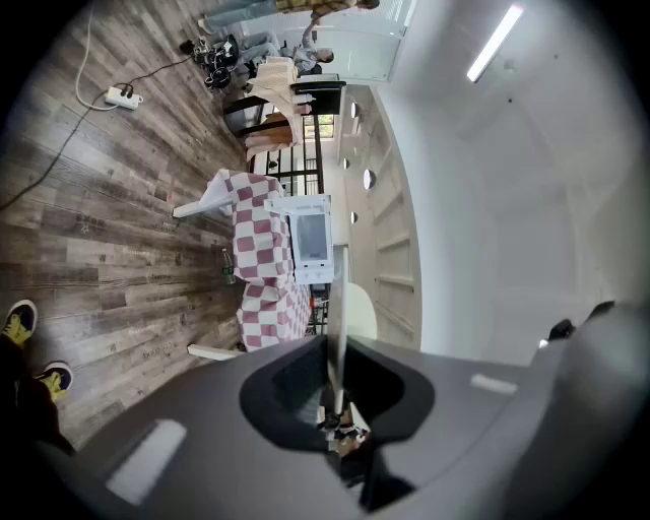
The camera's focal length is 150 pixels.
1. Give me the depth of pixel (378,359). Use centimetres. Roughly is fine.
About 7 cm.
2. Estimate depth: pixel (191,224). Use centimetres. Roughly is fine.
About 94 cm.
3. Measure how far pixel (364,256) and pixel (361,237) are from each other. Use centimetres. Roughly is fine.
About 76 cm.
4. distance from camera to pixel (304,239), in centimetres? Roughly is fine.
About 95 cm.
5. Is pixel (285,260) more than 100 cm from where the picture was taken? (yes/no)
No.
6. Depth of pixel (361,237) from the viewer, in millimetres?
About 5819 mm.
